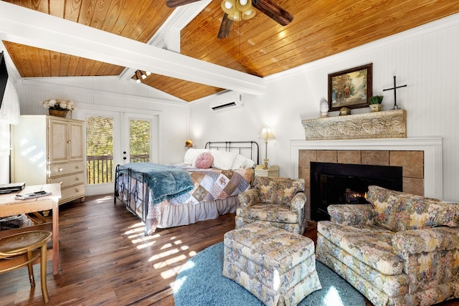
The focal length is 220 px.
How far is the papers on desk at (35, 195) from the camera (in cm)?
189.0
